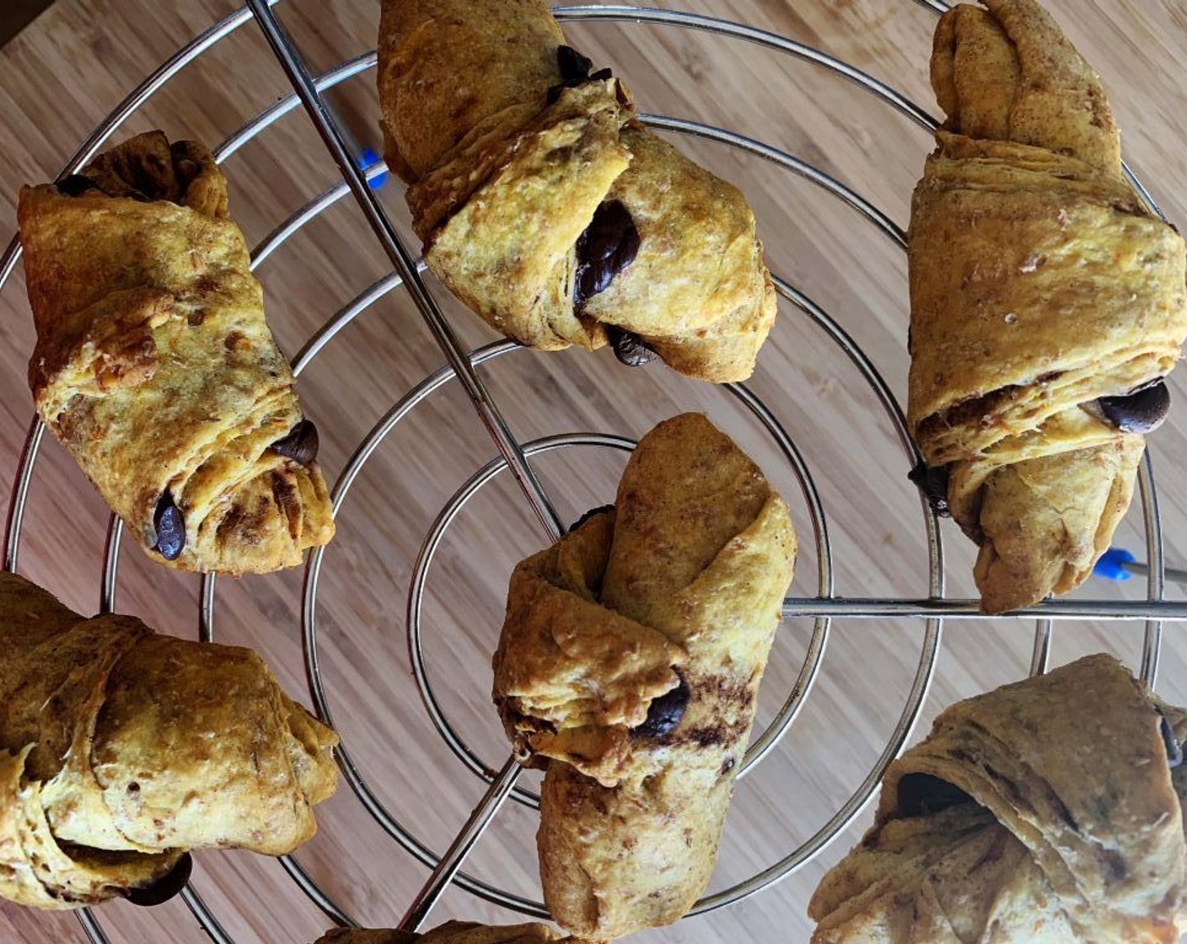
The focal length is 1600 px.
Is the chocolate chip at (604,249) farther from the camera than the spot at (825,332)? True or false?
False
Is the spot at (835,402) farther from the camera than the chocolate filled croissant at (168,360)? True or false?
True
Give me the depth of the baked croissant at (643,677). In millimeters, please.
Around 249 mm
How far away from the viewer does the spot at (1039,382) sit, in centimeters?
Around 25.6 cm
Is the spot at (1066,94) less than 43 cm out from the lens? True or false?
True
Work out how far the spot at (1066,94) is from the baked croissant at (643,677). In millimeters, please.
Around 120 mm
